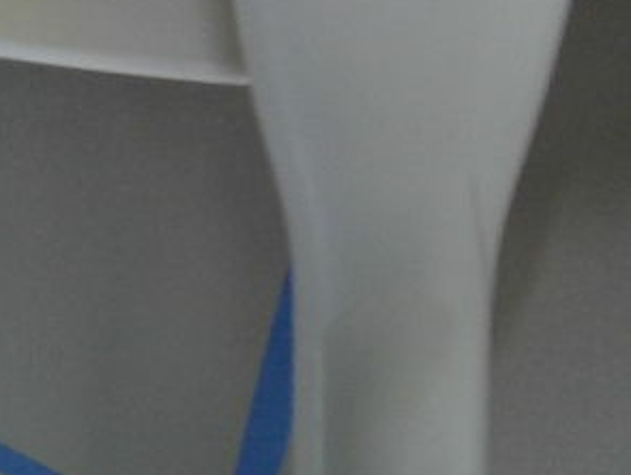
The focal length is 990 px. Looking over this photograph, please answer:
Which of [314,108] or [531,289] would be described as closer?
[314,108]

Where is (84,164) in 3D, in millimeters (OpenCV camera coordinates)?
(-49, -15, 209)

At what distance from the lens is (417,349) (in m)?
0.131

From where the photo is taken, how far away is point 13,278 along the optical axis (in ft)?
0.756

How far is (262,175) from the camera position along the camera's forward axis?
0.193 metres

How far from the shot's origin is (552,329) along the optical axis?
18.4cm

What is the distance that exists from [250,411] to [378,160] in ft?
0.333

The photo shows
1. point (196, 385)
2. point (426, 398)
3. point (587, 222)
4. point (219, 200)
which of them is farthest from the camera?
point (196, 385)

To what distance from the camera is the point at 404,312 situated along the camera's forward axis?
132 mm

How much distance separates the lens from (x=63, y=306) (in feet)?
0.749

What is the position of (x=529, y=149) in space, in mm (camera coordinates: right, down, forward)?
(37, -15, 170)

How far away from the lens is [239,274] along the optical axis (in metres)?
0.205

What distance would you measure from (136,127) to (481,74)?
88 mm

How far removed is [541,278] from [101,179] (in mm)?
92

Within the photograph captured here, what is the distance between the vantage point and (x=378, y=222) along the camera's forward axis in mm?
134

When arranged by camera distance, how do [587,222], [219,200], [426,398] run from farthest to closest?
1. [219,200]
2. [587,222]
3. [426,398]

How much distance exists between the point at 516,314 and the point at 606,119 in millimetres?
42

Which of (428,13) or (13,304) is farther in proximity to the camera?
(13,304)

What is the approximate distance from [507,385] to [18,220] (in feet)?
0.369

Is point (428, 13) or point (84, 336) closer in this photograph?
point (428, 13)

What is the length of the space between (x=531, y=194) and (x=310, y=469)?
0.065 m

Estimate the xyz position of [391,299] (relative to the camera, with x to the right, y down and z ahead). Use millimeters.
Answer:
(10, 8, 132)

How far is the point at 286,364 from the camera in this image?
0.211 meters
